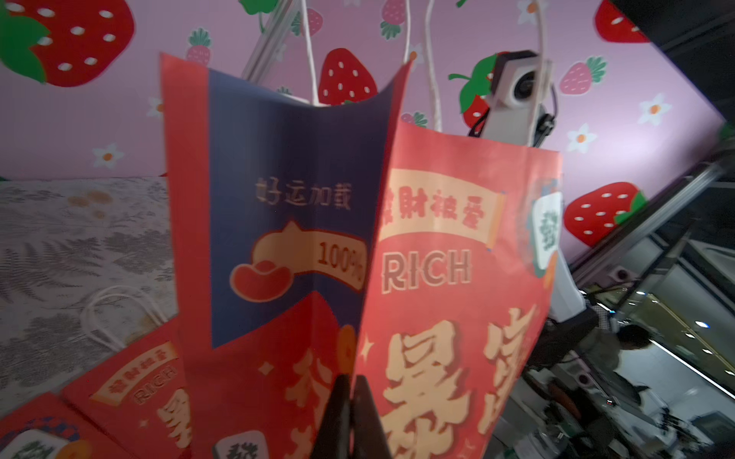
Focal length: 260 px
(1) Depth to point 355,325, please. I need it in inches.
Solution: Approximately 4.0 inches.
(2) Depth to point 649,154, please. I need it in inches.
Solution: Approximately 22.2 inches.
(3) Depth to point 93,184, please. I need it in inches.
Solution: Approximately 20.8 inches.
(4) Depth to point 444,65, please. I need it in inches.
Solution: Approximately 23.9 inches.
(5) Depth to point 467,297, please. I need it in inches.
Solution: Approximately 5.0 inches.
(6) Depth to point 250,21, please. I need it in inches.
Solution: Approximately 24.3 inches.
